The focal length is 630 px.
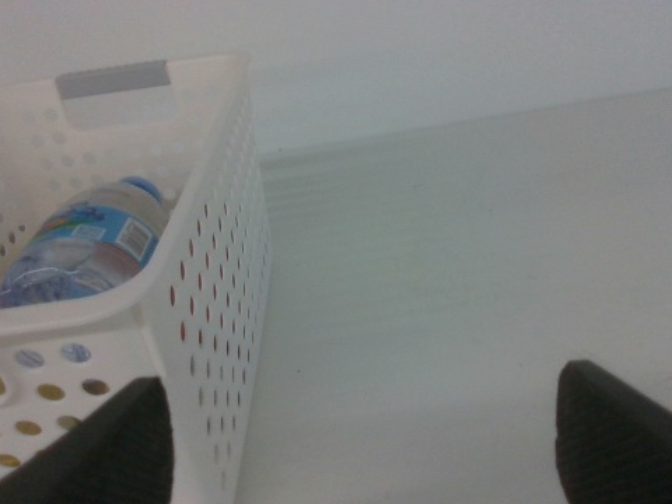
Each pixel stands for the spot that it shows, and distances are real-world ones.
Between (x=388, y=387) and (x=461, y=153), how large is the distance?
31.0cm

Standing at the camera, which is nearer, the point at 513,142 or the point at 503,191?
the point at 503,191

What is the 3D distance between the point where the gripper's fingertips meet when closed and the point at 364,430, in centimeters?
20.8

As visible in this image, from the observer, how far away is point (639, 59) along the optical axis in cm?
61.4

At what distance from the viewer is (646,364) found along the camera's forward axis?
322 millimetres

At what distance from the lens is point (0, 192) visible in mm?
432

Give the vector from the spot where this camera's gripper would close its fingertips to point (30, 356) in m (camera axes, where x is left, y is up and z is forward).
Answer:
(0.106, -0.003, 0.090)

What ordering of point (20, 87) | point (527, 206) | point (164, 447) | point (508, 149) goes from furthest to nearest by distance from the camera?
point (508, 149) > point (527, 206) > point (20, 87) > point (164, 447)

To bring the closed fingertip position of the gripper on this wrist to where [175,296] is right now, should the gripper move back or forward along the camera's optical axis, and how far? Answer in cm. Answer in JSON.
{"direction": "forward", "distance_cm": 11.0}

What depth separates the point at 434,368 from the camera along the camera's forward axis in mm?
347

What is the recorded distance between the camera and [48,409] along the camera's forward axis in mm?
226

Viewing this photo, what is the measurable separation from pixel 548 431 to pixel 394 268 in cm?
17.3

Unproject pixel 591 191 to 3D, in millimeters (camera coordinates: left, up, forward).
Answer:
(-197, 47, 485)

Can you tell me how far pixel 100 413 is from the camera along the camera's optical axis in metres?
0.101

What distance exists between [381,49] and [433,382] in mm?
374

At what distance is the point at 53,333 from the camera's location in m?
0.201

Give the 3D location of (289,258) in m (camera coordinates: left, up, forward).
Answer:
(0.035, -0.005, 0.481)

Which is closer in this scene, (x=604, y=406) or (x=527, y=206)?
(x=604, y=406)

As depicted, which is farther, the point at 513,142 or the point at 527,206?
the point at 513,142

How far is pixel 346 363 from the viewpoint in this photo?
14.38 inches

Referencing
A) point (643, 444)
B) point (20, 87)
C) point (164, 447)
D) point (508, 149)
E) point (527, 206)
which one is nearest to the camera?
point (643, 444)

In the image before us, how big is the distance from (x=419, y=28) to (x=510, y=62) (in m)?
0.096

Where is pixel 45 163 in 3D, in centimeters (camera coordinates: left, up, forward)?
(20.1, 6.2, 44.5)

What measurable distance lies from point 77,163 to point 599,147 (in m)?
0.422

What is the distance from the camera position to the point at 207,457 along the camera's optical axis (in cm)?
26.3

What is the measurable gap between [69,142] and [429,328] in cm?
27.3

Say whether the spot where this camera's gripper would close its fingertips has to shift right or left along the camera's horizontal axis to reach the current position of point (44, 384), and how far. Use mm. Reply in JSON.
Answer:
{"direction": "left", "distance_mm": 106}
